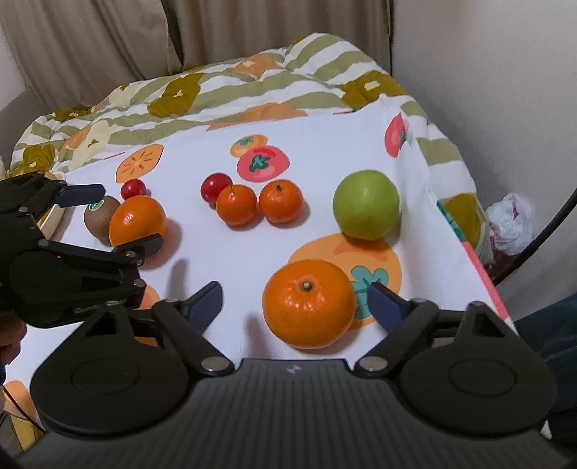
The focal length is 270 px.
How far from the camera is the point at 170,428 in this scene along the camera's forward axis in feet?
0.113

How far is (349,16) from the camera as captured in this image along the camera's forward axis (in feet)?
3.283

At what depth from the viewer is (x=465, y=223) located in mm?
420

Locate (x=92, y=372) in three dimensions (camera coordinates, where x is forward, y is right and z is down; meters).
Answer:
(0.043, -0.047, 0.035)

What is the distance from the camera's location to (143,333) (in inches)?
3.09

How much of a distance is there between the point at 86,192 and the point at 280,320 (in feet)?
0.622

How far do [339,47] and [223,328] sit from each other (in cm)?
100.3

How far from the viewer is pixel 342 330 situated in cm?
14.8

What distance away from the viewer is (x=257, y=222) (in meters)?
0.240

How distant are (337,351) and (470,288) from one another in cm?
9.4

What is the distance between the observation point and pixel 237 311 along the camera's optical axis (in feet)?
0.621

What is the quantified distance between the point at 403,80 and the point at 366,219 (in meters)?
1.209

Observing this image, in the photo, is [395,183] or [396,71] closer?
[395,183]

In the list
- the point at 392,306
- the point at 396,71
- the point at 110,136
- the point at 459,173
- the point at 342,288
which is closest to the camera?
the point at 392,306

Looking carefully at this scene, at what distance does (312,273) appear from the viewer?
0.507ft

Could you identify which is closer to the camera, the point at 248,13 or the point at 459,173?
the point at 459,173

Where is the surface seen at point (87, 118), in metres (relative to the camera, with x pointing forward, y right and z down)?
(1.036, -1.094, -0.554)

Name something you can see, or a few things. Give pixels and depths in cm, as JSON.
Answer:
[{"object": "kiwi", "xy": [100, 220], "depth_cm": 22.8}, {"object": "red cherry tomato", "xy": [216, 186], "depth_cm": 24.3}, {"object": "green apple", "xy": [365, 204], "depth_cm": 18.5}, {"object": "white fruit-print cloth", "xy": [252, 260], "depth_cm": 21.6}]
